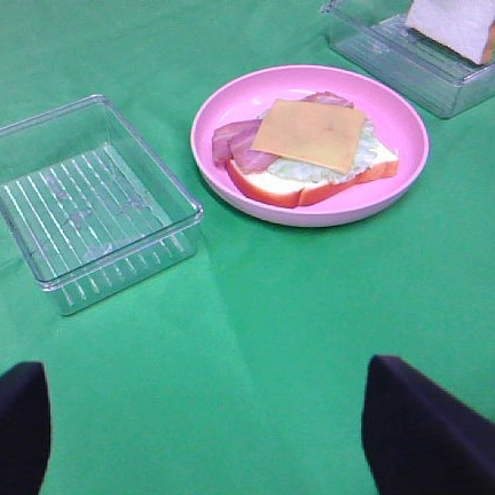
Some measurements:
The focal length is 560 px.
How far does the hand have to reach forward to get level with the green cloth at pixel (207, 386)? 8.9 in.
How far to the left or right of where the gripper is pointing is the green cloth? 0.2 in to the right.
